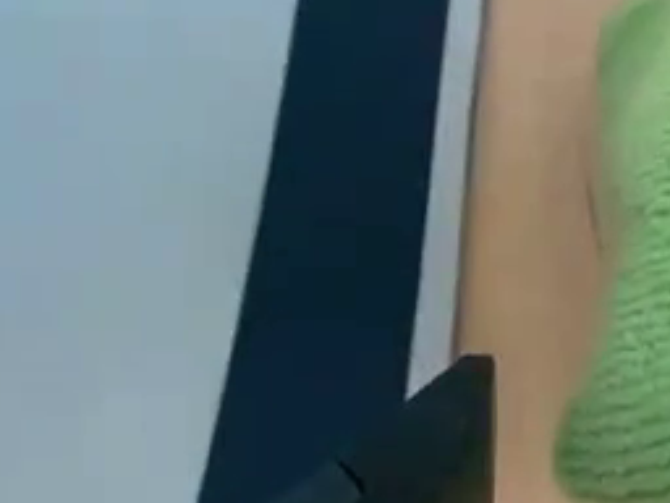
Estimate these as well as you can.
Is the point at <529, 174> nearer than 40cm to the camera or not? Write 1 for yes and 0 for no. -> 1
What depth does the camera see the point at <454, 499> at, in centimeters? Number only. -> 7
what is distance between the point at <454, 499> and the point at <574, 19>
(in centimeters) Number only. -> 19
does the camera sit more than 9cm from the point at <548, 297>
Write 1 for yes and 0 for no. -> 1
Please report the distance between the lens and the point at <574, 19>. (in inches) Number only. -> 9
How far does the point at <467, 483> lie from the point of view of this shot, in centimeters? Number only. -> 8
